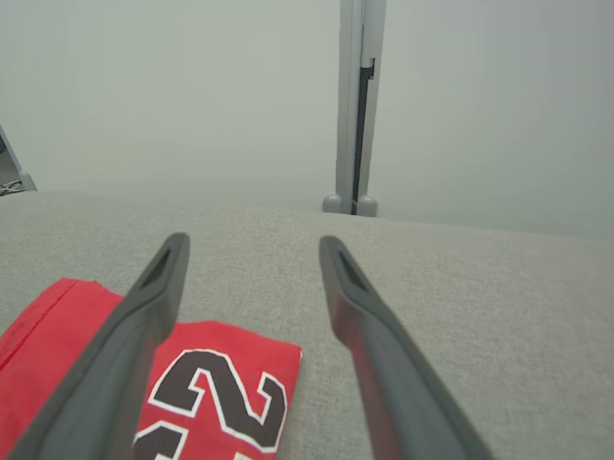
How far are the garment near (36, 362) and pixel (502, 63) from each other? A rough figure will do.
about 0.67 meters
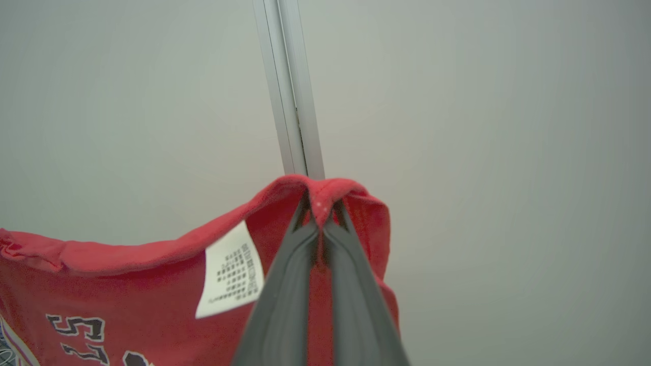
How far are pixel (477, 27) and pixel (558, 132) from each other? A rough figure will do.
about 0.21 meters
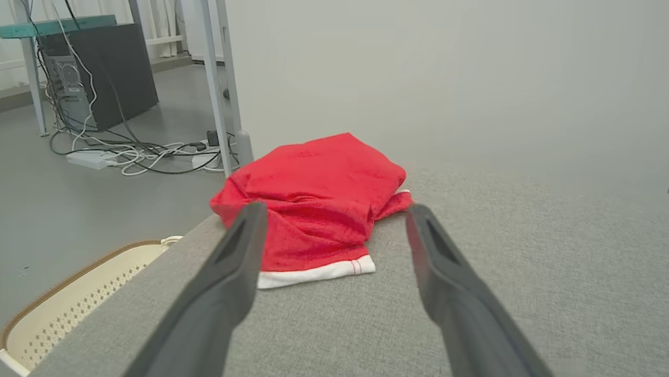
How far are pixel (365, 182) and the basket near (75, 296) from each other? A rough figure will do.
about 0.60 meters
